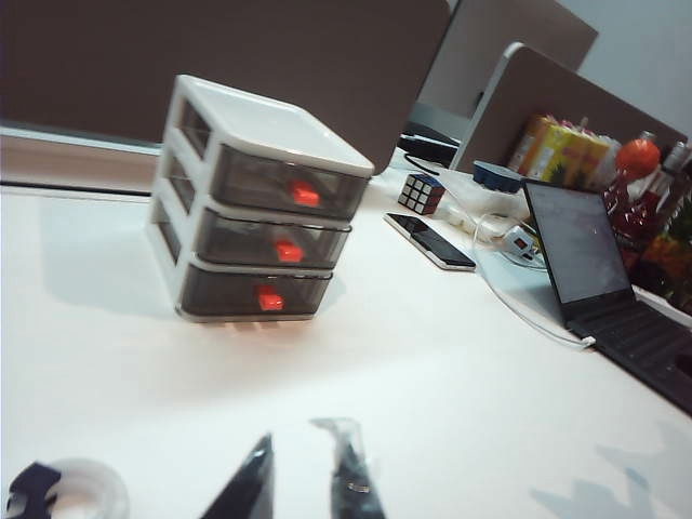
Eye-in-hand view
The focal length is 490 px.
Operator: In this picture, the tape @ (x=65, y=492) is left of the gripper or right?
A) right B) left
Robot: B
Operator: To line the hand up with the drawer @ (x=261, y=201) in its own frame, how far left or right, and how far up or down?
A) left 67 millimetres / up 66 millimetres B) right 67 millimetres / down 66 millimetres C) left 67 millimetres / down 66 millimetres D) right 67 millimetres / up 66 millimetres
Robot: C
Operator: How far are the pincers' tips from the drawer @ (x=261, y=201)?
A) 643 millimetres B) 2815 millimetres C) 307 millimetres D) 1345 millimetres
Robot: C
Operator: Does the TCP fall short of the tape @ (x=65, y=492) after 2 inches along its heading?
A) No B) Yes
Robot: B
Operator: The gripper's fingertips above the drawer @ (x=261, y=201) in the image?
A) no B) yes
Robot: A
